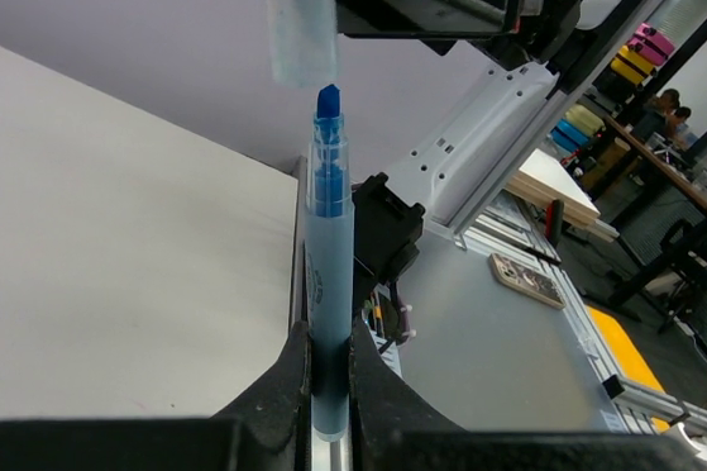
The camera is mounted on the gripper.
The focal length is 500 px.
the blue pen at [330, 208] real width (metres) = 0.010
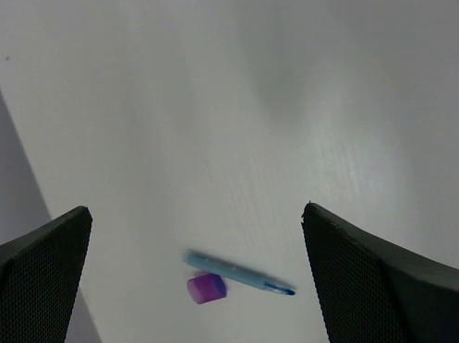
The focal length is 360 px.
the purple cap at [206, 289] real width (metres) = 0.033
